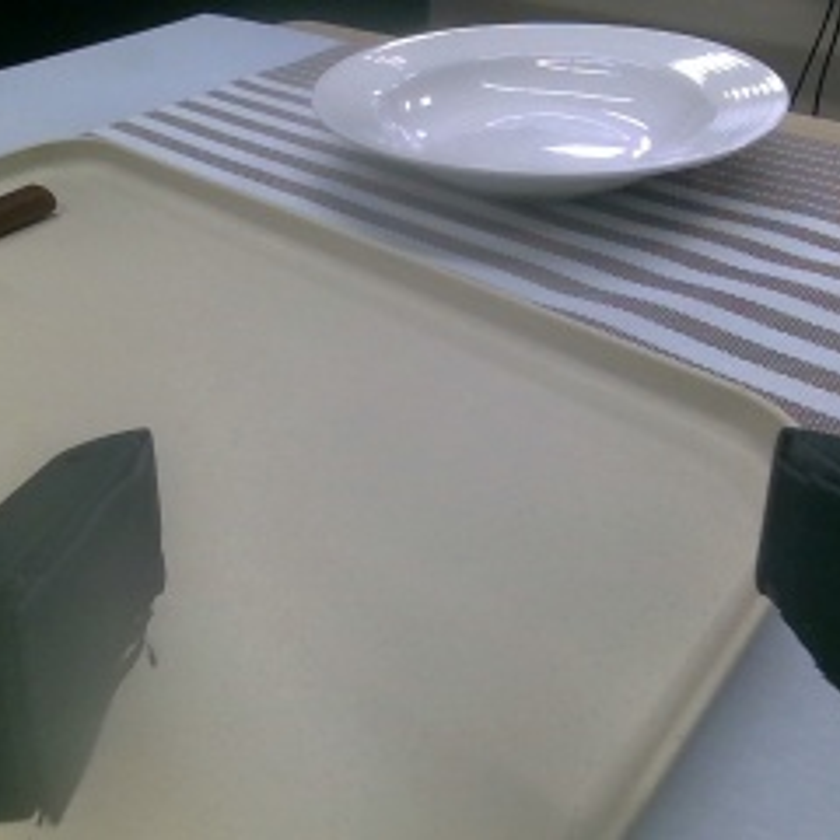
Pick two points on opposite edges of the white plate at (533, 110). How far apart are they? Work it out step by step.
Physical size ≈ 19.4 cm
Opposite edges: (316, 110), (785, 110)
Apparent size = 785 - 316 = 469 px
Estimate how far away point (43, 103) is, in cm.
46.7
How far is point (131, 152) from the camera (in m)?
0.362
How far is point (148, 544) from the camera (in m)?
0.089
